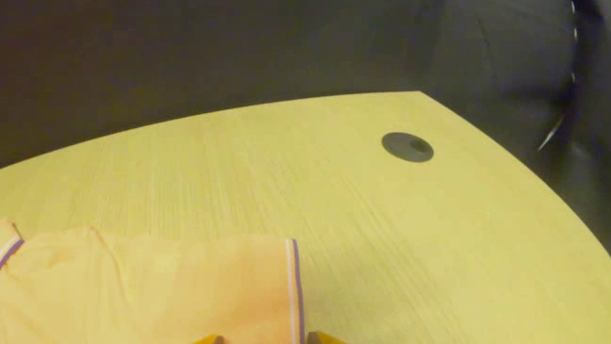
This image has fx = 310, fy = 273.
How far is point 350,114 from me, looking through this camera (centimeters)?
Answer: 35.1 centimeters or so.
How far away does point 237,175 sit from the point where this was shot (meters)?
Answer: It's about 0.248 meters away.
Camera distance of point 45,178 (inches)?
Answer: About 9.5 inches from the camera.
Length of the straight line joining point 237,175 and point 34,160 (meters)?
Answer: Somewhere around 0.270 meters.
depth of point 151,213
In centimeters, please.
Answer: Roughly 20.7 centimeters from the viewpoint.
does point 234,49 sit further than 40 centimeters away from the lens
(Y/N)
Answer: N
